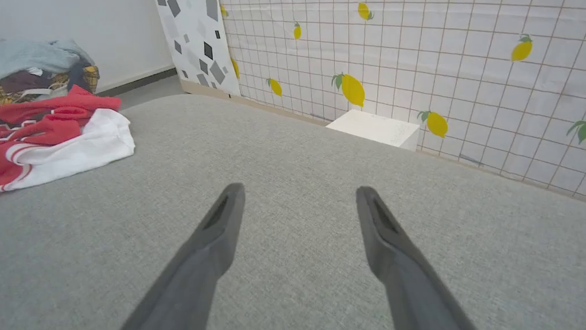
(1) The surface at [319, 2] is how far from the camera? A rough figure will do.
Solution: 0.78 m from the camera.
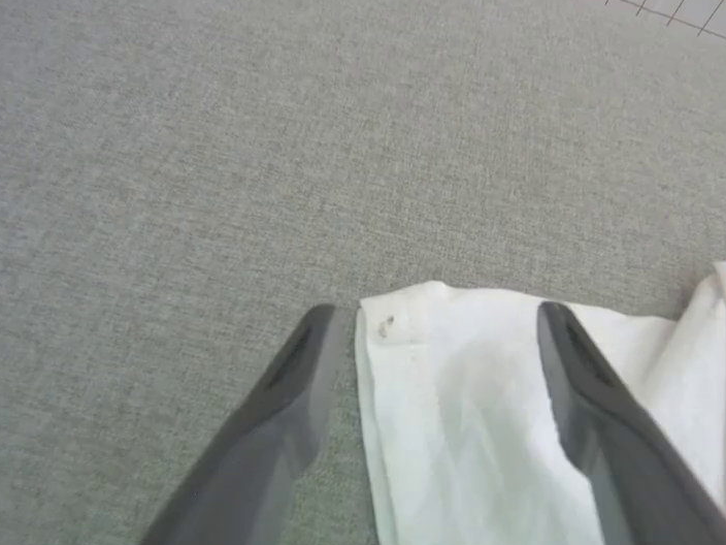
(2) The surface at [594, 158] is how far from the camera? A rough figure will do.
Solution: 0.19 m from the camera.
